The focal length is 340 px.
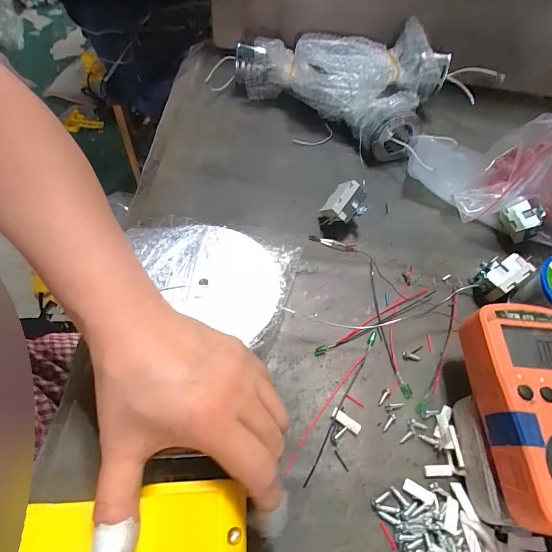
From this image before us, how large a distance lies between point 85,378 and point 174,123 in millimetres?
308

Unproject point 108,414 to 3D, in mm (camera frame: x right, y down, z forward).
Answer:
(-84, 69, 172)

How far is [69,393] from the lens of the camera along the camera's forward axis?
0.790 ft

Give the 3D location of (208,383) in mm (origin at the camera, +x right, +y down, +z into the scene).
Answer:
(-35, 55, 177)

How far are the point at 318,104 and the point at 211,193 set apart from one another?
176 mm

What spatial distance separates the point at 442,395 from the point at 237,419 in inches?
6.64

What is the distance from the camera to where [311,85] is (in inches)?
15.27

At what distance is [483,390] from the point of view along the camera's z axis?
21.9 cm

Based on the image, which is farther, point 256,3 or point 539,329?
point 256,3

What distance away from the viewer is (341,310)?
0.296 meters

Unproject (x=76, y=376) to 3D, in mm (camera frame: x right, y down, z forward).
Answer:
(-142, 71, 245)

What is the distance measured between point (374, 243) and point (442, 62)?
0.804 feet

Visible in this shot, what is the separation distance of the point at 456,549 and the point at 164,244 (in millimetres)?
286

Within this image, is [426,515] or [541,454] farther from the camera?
[426,515]

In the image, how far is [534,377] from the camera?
8.14 inches

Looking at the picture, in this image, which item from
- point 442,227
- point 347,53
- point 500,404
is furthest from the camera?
point 347,53

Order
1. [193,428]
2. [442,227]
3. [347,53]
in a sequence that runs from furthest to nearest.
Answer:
[347,53]
[442,227]
[193,428]

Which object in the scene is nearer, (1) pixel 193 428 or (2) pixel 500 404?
(1) pixel 193 428

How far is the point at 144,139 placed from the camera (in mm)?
1130

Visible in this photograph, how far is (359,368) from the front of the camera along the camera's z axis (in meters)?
0.270

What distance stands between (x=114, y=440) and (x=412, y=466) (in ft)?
0.630

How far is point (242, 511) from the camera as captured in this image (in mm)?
181

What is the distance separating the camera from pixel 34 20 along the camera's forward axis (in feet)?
5.722
